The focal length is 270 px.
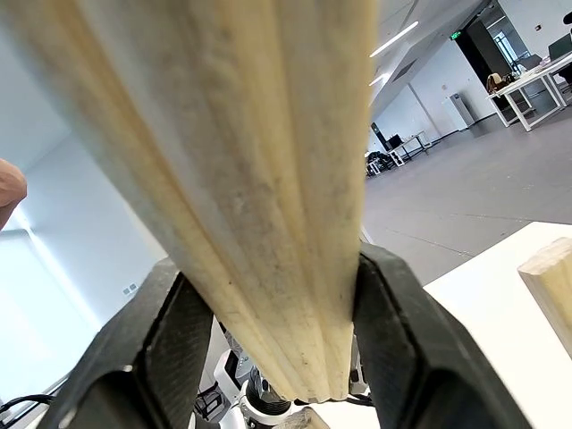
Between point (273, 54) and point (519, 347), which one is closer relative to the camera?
point (273, 54)

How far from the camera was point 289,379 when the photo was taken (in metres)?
0.107

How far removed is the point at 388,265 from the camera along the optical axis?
0.222 ft

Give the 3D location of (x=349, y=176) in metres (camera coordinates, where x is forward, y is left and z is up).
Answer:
(0.053, -0.013, 0.011)

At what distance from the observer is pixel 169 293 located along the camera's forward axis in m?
0.063

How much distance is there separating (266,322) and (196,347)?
0.020 meters

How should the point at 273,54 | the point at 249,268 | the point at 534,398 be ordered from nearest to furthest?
the point at 273,54
the point at 249,268
the point at 534,398

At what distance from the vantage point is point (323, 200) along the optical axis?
5.4cm

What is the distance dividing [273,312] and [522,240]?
2.476ft

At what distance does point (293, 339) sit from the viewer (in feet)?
0.278

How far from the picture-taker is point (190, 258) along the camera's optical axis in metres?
0.060

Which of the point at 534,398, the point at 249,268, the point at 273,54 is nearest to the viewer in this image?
the point at 273,54

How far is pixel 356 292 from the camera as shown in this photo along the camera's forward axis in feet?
0.250

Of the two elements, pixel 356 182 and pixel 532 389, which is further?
pixel 532 389

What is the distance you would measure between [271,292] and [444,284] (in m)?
0.691

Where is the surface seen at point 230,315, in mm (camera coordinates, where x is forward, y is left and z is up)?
(75, 15, -23)

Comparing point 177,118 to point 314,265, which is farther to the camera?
point 314,265

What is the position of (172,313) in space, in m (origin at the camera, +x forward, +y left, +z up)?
(0.061, 0.025, -0.019)

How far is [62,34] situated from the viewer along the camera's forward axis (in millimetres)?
36

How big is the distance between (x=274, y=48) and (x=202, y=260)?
4.3 centimetres

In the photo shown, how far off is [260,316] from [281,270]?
2.0cm

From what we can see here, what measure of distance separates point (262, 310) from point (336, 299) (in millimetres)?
20

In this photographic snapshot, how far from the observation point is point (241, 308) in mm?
73
